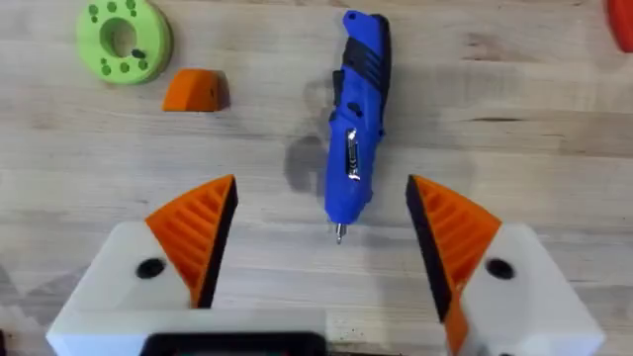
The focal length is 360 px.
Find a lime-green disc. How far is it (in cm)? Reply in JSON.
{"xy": [120, 68], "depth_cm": 35.8}
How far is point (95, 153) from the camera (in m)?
0.394
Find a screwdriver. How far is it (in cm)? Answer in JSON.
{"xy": [361, 78], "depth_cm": 33.5}
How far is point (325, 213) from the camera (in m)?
0.398
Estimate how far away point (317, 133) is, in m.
0.382
